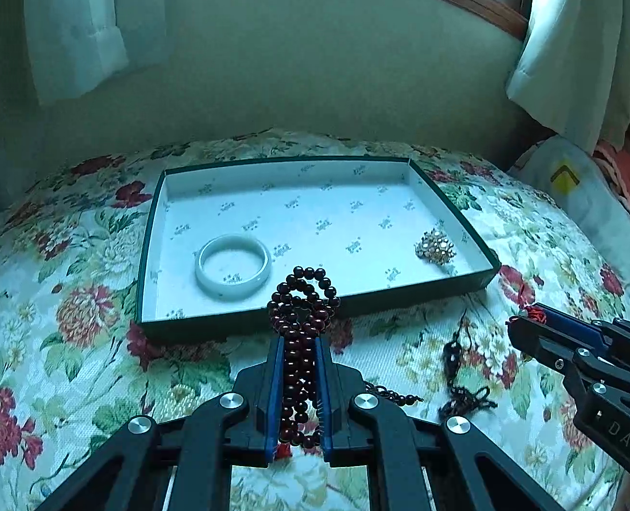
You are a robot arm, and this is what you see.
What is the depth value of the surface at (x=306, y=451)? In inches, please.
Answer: 6in
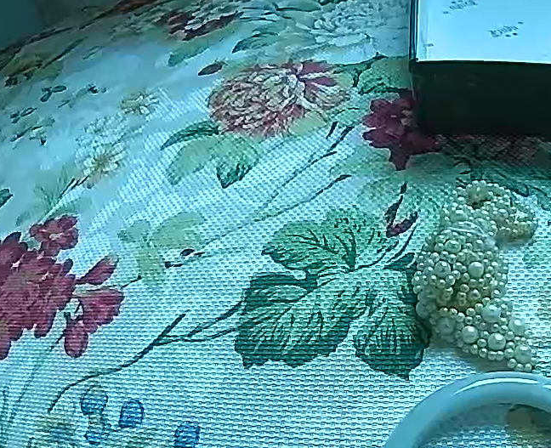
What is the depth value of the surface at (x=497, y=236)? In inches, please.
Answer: 6in
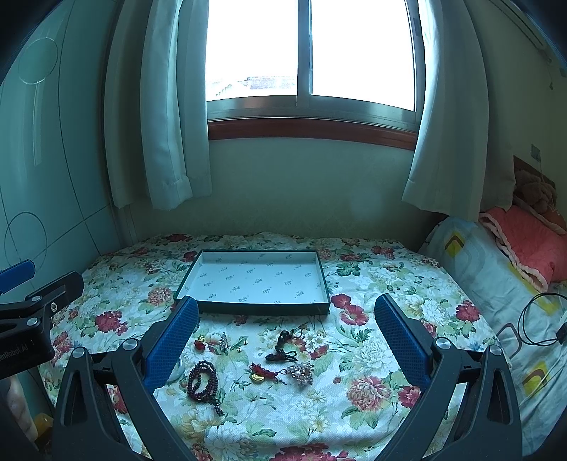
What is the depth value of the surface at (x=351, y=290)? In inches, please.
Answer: 19in
